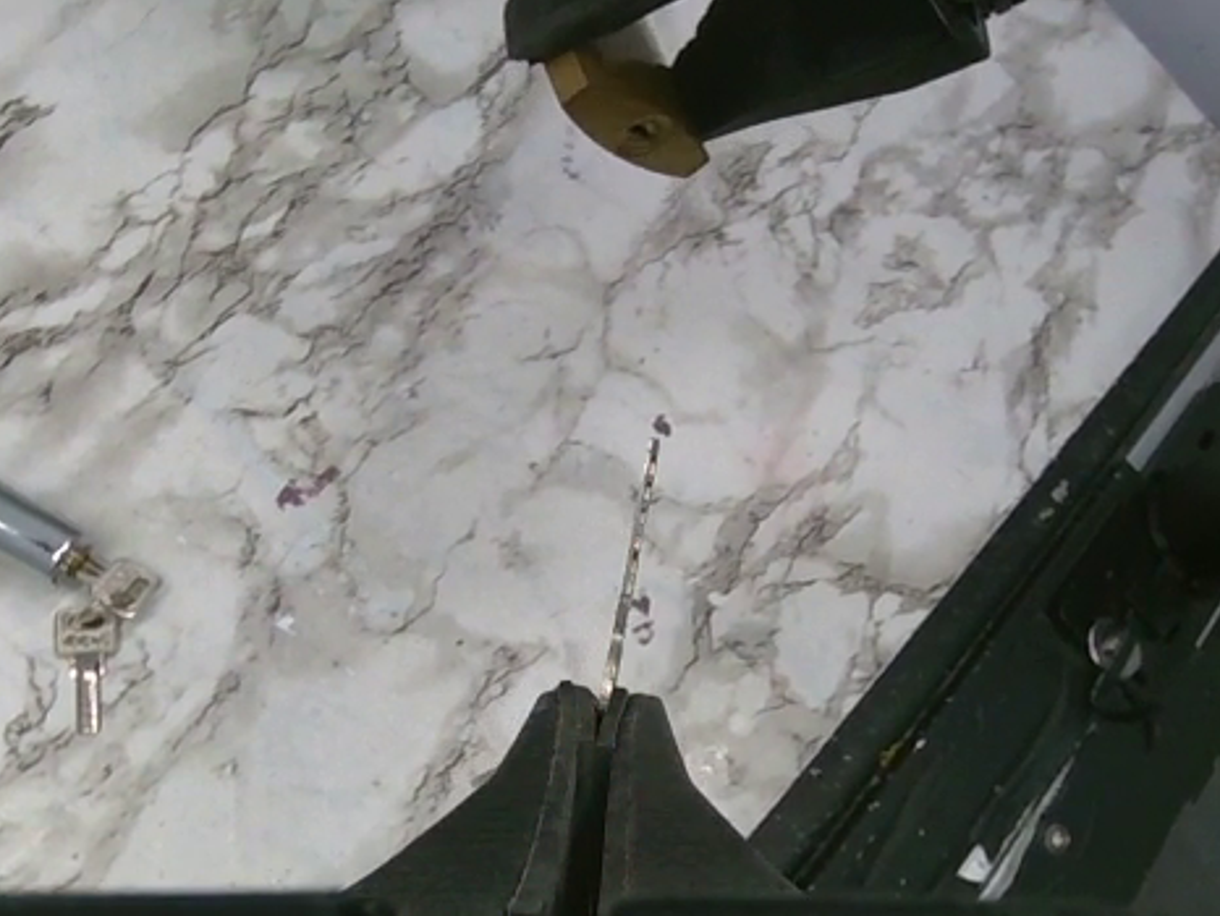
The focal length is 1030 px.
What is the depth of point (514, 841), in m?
0.09
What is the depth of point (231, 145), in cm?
39.5
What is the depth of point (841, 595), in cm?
44.0
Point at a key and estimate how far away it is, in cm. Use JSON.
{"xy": [87, 634], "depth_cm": 32.9}
